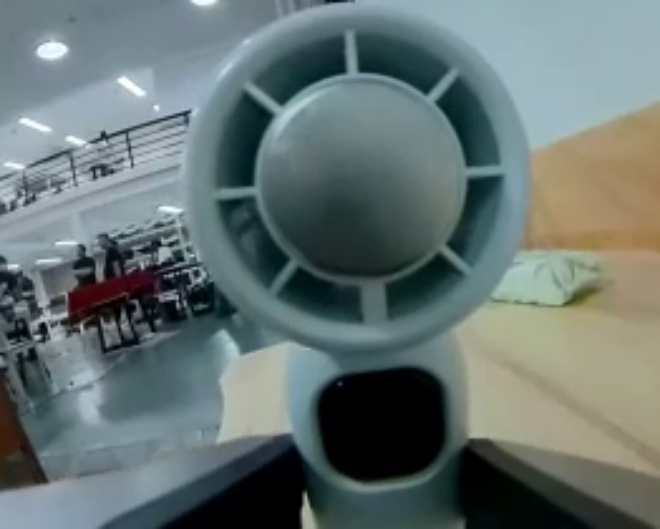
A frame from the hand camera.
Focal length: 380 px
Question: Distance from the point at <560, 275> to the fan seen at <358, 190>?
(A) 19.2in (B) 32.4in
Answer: A

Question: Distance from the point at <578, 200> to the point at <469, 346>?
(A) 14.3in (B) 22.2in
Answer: B

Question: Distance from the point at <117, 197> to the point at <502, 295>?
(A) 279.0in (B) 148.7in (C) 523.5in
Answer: A

